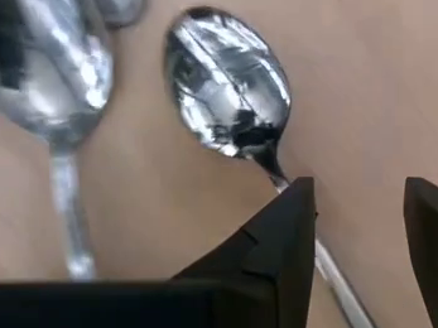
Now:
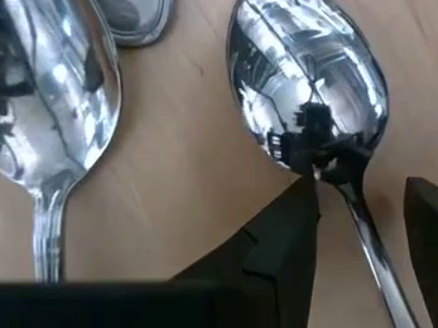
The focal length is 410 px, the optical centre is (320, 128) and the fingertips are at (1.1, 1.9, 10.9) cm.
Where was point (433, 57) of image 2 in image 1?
[350, 25]
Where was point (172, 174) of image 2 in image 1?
[155, 129]
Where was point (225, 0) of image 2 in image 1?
out of view
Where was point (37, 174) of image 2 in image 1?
[51, 131]
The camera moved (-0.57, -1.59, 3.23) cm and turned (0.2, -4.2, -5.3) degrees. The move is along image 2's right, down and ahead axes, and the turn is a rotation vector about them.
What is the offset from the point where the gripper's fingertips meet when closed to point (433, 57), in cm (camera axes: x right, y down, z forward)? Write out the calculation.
In image 1: (350, 25)
Lens distortion: small
With the camera's turn undone = (350, 25) rotated by (-0.2, 4.2, 5.3) degrees = (390, 30)
Shift in x = 390 - 433 = -43 px
Pixels from centre = 390 - 320 = 70 px
Depth = (focal length * move right - pixels from centre * move ahead) / shift = (410 * (-0.57) - 70 * 3.23) / (-43) = (-233.7 - 226.1) / (-43) = -459.8 / (-43) = 10.7 cm
Right of the camera = (x - centre x) * depth / focal length = (433 - 320) * 10.7 / 410 = 2.9 cm
Down from the camera = (y - centre y) * depth / focal length = (57 - 128) * 10.7 / 410 = -1.9 cm
From the fingertips = (right, down, depth) - fingertips = (2.9, -1.9, 10.7) - (1.1, 1.9, 10.9) = (1.8, -3.8, -0.2) cm
Would closing now pinch that exact spot? no
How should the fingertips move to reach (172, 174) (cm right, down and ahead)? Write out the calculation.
In image 1: (155, 129)
Lens distortion: small
With the camera's turn undone = (155, 129) rotated by (-0.2, 4.2, 5.3) degrees = (189, 117)
Shift in y = 117 - 174 = -57 px
Pixels from centre = 117 - 128 = -11 px
Depth = (focal length * move down - pixels from centre * move ahead) / shift = (410 * (-1.59) - (-11) * 3.23) / (-57) = (-651.9 - (-35.53)) / (-57) = -616.37 / (-57) = 10.8 cm
Right of the camera = (x - centre x) * depth / focal length = (172 - 320) * 10.8 / 410 = -3.9 cm
Down from the camera = (y - centre y) * depth / focal length = (174 - 128) * 10.8 / 410 = 1.2 cm
From the fingertips = (right, down, depth) - fingertips = (-3.9, 1.2, 10.8) - (1.1, 1.9, 10.9) = (-5.0, -0.7, -0.1) cm
Would closing now pinch that exact spot? maybe
